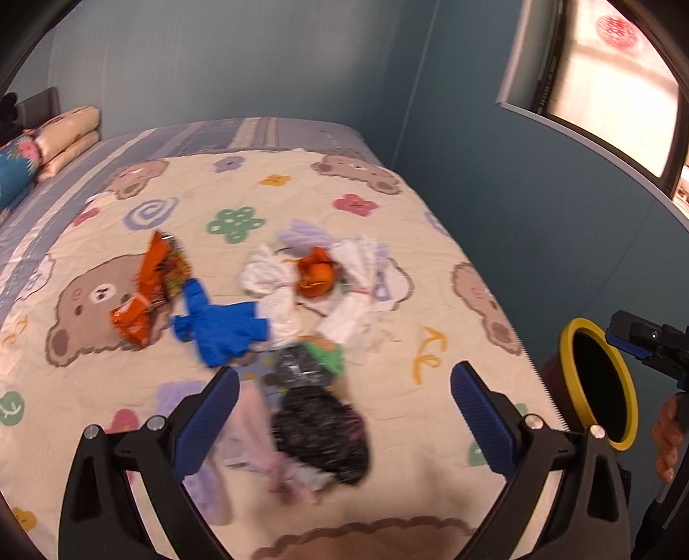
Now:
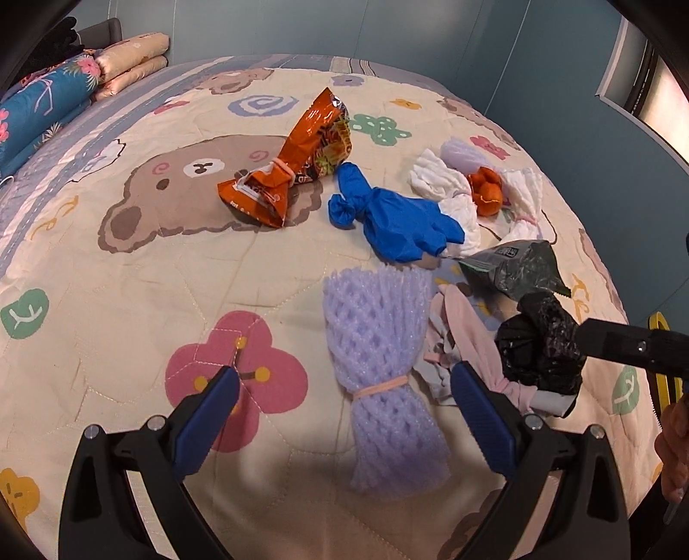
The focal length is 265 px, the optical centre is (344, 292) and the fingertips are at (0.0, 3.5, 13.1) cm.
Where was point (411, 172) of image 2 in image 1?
[243, 274]
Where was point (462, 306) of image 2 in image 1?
[248, 399]
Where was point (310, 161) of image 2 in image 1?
[161, 288]
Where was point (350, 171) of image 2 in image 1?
[193, 287]
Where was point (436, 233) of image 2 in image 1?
[240, 338]
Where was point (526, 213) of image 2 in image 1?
[355, 284]
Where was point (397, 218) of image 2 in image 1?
[205, 334]
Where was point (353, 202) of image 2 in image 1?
[185, 321]
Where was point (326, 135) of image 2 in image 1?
[166, 266]
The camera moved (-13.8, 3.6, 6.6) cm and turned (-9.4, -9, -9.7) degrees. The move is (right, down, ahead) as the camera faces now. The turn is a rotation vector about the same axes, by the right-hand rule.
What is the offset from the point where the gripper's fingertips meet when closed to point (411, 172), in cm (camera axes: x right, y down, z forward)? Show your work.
Same point in image 1: (243, 274)
Lens distortion: too large to triangulate
Depth by eye ≈ 25.6 cm
Right of the camera ≈ 7.3 cm
Down from the camera ≈ -12.9 cm
From the fingertips = (right, down, depth) - fingertips = (7.3, -12.9, 25.6) - (0.0, 3.5, 13.1) = (7.3, -16.4, 12.5) cm
Would the fingertips close on that exact spot? no
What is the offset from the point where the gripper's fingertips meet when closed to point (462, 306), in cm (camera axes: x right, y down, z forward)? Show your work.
Same point in image 1: (248, 399)
Lens distortion: too large to triangulate
Depth by eye ≈ 16.1 cm
Right of the camera ≈ 7.7 cm
Down from the camera ≈ 0.9 cm
From the fingertips = (right, down, depth) - fingertips = (7.7, 0.9, 16.1) - (0.0, 3.5, 13.1) = (7.7, -2.6, 3.0) cm
Would the fingertips close on that exact spot? no
